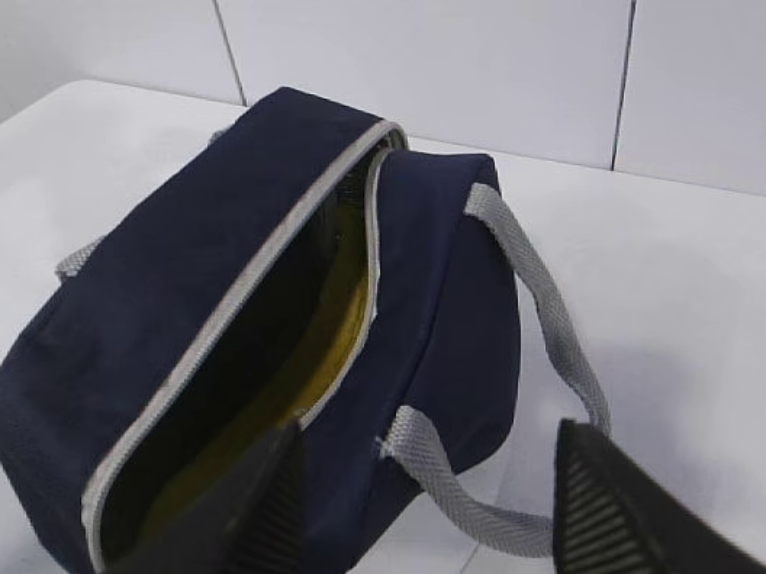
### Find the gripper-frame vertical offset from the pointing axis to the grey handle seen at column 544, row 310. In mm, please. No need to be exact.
down by 52mm

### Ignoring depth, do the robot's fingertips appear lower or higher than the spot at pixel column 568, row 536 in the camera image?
higher

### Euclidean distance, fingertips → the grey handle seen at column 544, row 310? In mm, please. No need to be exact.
201mm

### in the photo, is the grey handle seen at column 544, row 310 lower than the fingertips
no

